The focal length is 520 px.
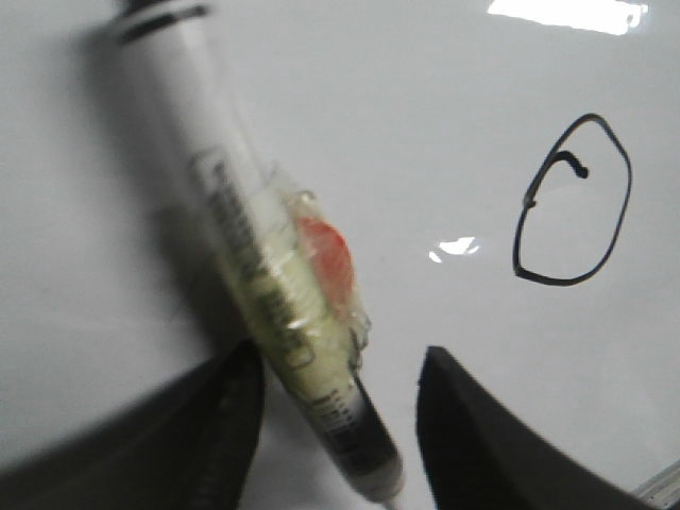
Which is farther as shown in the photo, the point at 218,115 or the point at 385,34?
the point at 385,34

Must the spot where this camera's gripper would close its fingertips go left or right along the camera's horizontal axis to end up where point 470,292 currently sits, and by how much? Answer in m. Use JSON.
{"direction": "right", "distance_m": 0.041}

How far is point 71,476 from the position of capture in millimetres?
104

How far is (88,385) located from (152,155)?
0.154 feet

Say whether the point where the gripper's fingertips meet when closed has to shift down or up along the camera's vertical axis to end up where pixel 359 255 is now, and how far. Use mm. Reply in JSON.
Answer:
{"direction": "up", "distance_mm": 27}

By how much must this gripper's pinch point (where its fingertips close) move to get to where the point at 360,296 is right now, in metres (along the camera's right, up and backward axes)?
(0.006, 0.017, -0.018)

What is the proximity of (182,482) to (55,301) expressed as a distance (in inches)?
1.99

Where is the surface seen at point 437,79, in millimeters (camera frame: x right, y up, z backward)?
(26, 41, -140)

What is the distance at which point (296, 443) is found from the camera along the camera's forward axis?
0.123 metres

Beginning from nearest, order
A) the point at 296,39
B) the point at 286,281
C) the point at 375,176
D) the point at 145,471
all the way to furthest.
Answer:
the point at 145,471, the point at 286,281, the point at 296,39, the point at 375,176

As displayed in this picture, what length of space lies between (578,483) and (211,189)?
0.068m

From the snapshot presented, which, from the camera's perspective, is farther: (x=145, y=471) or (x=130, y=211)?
(x=130, y=211)

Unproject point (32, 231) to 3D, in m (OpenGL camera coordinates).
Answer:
(-0.055, 0.000, -0.094)

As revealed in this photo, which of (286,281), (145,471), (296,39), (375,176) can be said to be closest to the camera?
(145,471)

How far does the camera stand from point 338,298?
103 mm

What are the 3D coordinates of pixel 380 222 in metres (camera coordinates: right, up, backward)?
(0.011, 0.003, -0.137)

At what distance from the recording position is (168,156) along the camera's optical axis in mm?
92

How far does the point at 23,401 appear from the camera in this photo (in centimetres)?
9.8

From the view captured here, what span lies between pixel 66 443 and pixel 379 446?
0.061m

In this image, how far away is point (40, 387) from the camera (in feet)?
0.326

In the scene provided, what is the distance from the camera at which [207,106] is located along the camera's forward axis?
0.086 m

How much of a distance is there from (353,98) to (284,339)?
0.060 meters

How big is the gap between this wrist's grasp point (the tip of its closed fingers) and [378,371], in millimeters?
29

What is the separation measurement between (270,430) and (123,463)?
0.162 feet

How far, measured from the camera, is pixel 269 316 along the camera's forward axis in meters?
0.092

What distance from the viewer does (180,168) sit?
89 mm
